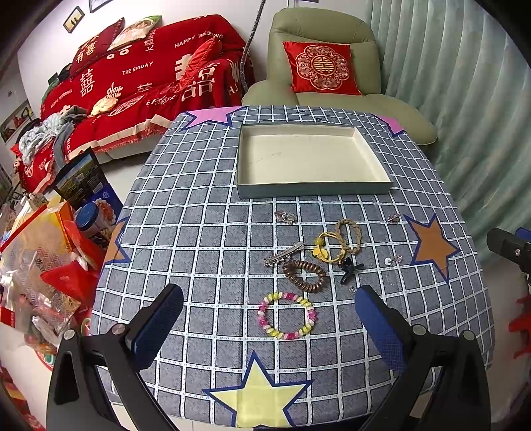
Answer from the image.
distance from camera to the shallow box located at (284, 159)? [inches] Approximately 16.4 inches.
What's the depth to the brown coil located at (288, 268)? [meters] 0.264 meters.
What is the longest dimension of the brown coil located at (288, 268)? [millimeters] 57 millimeters, roughly.
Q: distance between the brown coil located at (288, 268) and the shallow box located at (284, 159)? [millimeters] I'd say 249 millimeters.
